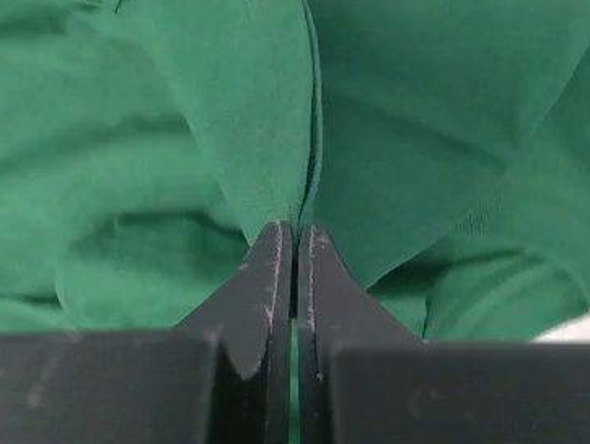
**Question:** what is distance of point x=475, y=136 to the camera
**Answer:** ~27.1 cm

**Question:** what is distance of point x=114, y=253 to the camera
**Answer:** ~34.6 cm

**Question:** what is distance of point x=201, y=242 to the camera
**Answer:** ~32.9 cm

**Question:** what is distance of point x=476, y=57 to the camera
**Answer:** ~26.3 cm

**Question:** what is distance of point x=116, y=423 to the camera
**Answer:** ~3.3 cm

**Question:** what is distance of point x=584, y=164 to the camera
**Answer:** ~26.0 cm

